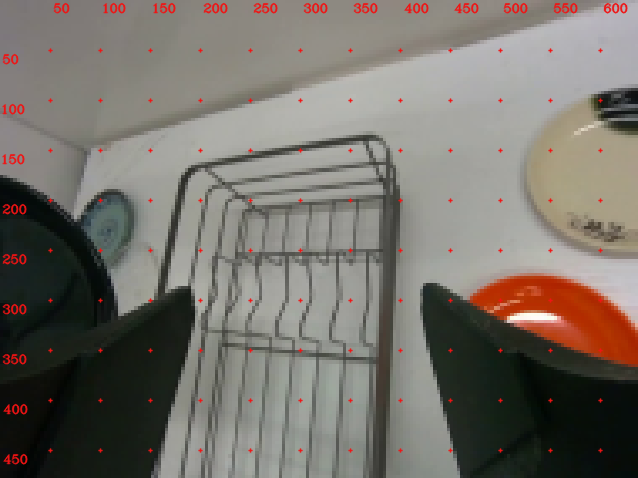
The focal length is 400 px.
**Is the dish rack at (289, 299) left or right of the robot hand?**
left

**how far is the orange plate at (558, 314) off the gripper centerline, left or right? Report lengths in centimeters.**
Looks like 20.8 centimetres to the right.

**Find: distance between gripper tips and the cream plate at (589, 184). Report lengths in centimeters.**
approx 32.4 centimetres

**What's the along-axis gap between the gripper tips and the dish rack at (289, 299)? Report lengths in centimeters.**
About 16.7 centimetres, forward only.

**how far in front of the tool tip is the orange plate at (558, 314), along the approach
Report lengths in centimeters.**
Around 8.3 centimetres forward.

